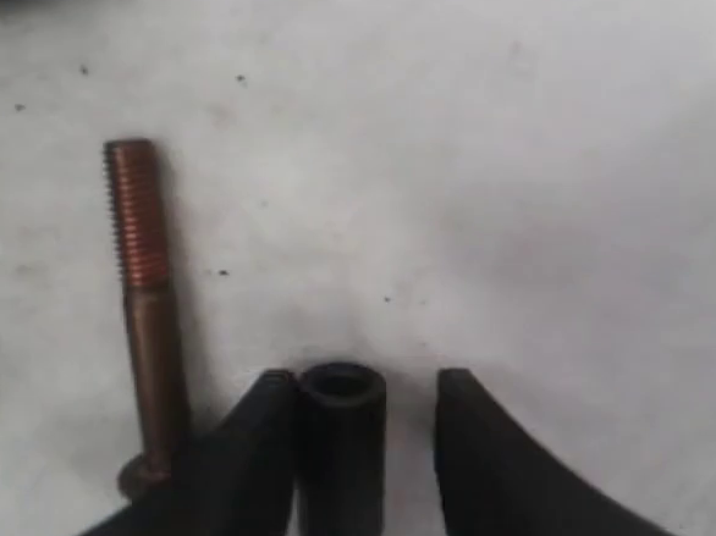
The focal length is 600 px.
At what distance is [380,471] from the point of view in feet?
0.393

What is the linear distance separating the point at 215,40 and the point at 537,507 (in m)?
0.092

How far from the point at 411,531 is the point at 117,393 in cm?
7.1

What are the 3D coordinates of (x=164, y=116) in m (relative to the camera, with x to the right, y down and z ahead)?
(-0.036, -0.029, 0.114)

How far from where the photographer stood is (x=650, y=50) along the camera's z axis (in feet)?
0.362

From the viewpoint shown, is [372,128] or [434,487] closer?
[372,128]

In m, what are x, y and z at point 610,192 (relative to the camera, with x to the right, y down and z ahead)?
(0.049, -0.015, 0.117)

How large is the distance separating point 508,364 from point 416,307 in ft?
0.077

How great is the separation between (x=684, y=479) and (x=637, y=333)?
3.7 centimetres

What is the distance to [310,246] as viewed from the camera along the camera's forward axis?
0.120 m

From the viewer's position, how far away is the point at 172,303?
119mm

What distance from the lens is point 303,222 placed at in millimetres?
119

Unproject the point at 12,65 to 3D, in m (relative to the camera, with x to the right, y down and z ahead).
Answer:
(-0.063, -0.037, 0.111)

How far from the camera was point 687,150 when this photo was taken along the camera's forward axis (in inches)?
4.53

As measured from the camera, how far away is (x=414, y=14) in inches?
4.28

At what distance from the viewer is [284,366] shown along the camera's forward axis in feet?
0.416

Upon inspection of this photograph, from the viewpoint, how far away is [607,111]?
0.371 feet

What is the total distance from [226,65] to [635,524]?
96 mm

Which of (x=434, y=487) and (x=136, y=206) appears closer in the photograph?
(x=136, y=206)

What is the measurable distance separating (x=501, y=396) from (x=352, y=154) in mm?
60
